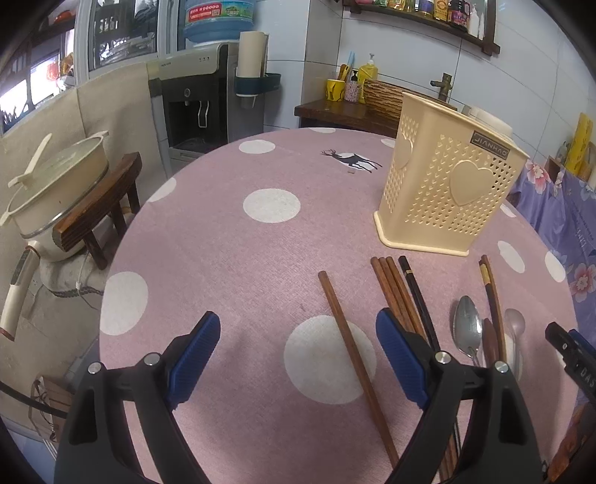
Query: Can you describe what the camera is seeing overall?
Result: A round table with a pink spotted cover stands in a tiled room, with chopsticks, spoons and a cream perforated basket on it. A water dispenser with a blue bottle is in the background, and a light-coloured pot sits off to the left. The dark gripper jaws with blue pads reach in from the bottom.
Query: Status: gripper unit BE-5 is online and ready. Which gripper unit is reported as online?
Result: BE-5
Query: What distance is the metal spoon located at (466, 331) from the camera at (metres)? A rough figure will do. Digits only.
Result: 0.15
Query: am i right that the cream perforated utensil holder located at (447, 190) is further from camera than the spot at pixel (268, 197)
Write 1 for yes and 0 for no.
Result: 0
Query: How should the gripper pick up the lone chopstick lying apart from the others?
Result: Grip it gently across its middle.
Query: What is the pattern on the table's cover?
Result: It has large white spots on a pink background.
